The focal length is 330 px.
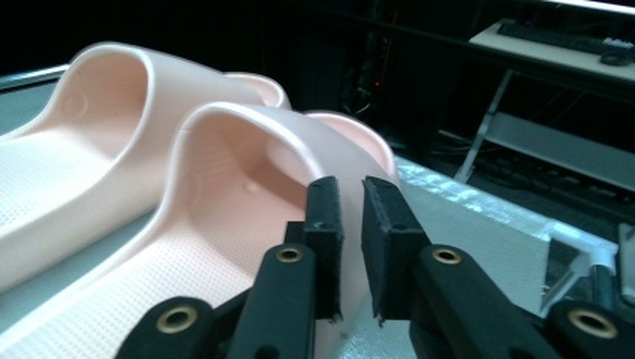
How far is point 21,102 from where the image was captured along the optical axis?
29.4 cm

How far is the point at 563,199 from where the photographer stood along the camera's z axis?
167.8cm

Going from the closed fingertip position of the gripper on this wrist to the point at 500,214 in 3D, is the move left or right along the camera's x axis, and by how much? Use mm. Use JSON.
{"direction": "right", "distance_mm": 114}

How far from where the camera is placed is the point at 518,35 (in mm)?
1128

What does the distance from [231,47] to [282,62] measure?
26.7 centimetres

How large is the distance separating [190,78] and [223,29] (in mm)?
1178

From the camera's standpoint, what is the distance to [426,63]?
1542 millimetres

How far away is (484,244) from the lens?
0.650 feet

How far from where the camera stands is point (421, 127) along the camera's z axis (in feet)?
5.703

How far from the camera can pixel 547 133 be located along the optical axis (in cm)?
151.2

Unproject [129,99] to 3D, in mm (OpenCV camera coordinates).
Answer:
(-129, -55, 222)

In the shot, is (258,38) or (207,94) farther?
(258,38)

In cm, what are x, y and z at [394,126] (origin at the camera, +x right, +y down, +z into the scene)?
(43.7, -29.7, 183.2)

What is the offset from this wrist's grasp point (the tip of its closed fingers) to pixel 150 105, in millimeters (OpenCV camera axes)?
(-95, -45, 55)

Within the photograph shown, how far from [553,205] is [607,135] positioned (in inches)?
15.52

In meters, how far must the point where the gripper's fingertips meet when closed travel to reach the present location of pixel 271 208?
0.084

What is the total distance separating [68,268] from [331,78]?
142.8cm

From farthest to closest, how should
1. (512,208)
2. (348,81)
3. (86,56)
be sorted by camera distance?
1. (348,81)
2. (512,208)
3. (86,56)

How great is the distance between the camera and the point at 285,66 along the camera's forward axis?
58.90 inches

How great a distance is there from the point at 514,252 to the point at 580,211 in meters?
1.866

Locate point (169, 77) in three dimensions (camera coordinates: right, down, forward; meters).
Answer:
(-0.079, -0.055, 0.175)

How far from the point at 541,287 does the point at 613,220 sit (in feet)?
6.355

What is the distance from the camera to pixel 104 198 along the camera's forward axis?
17.4 cm

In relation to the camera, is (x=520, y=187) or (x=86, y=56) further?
(x=520, y=187)

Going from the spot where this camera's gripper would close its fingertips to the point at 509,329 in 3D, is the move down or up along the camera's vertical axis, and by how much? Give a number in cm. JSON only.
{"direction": "down", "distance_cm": 1.6}

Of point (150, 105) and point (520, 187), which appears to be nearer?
point (150, 105)

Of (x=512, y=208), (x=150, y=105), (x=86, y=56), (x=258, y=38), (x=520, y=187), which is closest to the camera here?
(x=150, y=105)
